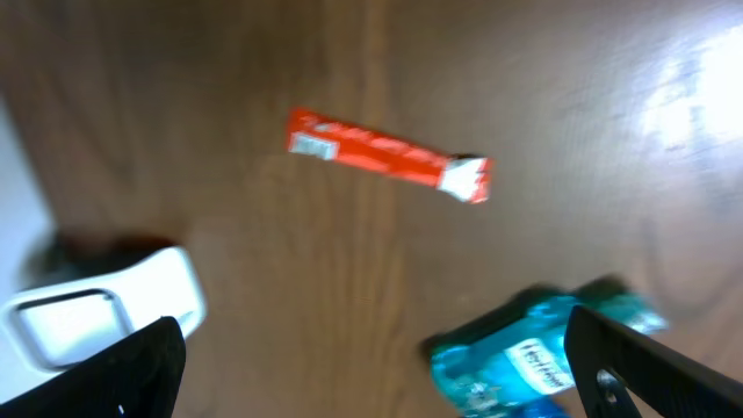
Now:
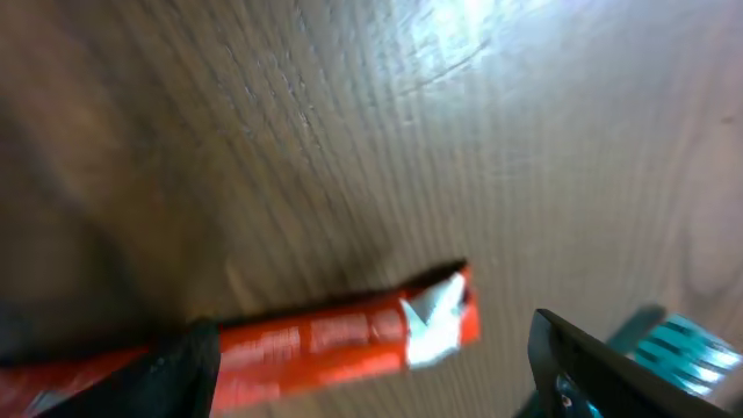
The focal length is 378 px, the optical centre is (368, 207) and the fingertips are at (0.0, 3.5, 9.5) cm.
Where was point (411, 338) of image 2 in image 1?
[446, 171]
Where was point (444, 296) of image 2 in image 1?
[470, 163]
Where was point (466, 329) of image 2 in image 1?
[480, 184]
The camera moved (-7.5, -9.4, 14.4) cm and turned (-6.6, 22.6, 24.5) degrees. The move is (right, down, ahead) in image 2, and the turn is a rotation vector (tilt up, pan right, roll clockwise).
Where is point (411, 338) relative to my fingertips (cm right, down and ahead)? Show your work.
Same point in image 1: (446, 171)
Lens distortion: small
Corrected for the turn = (446, 171) rotated by (6.6, -22.6, -24.5) degrees = (267, 129)
Shift in y = 129 - 338 = -209 px
Pixels from centre = 129 - 207 = -78 px
Depth = (focal length · move down - pixels from centre · move ahead) / shift = (378 · (-9.4) - (-78) · 14.4) / (-209) = (-3553.2 - (-1123.2)) / (-209) = -2430 / (-209) = 11.6 cm
Right of the camera = (x - centre x) · depth / focal length = (411 - 368) · 11.6 / 378 = 1.3 cm
Down from the camera = (y - centre y) · depth / focal length = (338 - 207) · 11.6 / 378 = 4.0 cm
From the fingertips = (right, down, depth) - fingertips = (1.3, 4.0, 11.6) - (0.0, 3.5, 9.5) = (1.3, 0.5, 2.1) cm
Between the fingers? no
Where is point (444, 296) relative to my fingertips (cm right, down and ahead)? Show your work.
Same point in image 1: (470, 163)
Lens distortion: small
Corrected for the turn = (470, 163) rotated by (6.6, -22.6, -24.5) degrees = (286, 113)
Shift in y = 113 - 296 = -183 px
Pixels from centre = 113 - 207 = -94 px
Depth = (focal length · move down - pixels from centre · move ahead) / shift = (378 · (-9.4) - (-94) · 14.4) / (-183) = (-3553.2 - (-1353.6)) / (-183) = -2199.6 / (-183) = 12.0 cm
Right of the camera = (x - centre x) · depth / focal length = (444 - 368) · 12.0 / 378 = 2.4 cm
Down from the camera = (y - centre y) · depth / focal length = (296 - 207) · 12.0 / 378 = 2.8 cm
From the fingertips = (right, down, depth) - fingertips = (2.4, 2.8, 12.0) - (0.0, 3.5, 9.5) = (2.4, -0.7, 2.5) cm
Between the fingers? no
